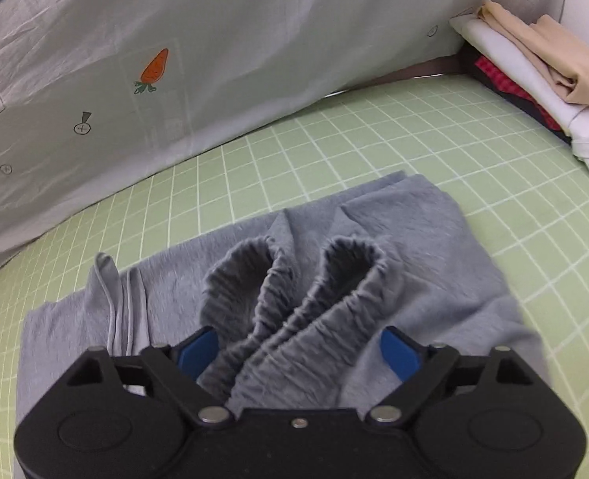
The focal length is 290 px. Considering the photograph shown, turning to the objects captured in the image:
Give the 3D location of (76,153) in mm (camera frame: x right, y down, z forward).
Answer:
(-346, -142, 353)

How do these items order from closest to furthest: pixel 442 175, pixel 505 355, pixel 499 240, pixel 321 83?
pixel 505 355, pixel 499 240, pixel 442 175, pixel 321 83

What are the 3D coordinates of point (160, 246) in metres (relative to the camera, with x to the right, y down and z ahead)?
(-0.146, 0.006, 0.294)

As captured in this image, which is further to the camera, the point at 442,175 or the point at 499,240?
the point at 442,175

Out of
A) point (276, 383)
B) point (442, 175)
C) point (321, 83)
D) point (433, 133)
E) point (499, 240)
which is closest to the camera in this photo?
point (276, 383)

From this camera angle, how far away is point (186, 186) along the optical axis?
36.1cm

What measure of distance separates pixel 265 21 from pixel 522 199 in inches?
14.18

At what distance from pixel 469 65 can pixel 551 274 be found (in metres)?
0.438

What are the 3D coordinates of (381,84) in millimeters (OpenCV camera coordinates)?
(149, -272, 444)

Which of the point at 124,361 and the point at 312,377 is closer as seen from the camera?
the point at 124,361

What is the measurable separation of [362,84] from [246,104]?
0.642 feet

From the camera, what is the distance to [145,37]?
0.262m

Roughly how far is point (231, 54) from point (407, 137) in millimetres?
250

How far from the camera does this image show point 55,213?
1.337 ft

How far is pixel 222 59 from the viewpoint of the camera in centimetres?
32.5

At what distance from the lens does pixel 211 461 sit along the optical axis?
0.129ft

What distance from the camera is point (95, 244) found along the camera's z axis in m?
0.337

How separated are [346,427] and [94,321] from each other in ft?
0.876

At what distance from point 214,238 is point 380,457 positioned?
0.244 metres

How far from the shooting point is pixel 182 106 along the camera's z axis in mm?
365

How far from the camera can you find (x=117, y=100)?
318 mm

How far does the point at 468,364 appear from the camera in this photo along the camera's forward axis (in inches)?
2.80

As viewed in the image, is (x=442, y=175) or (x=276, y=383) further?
(x=442, y=175)
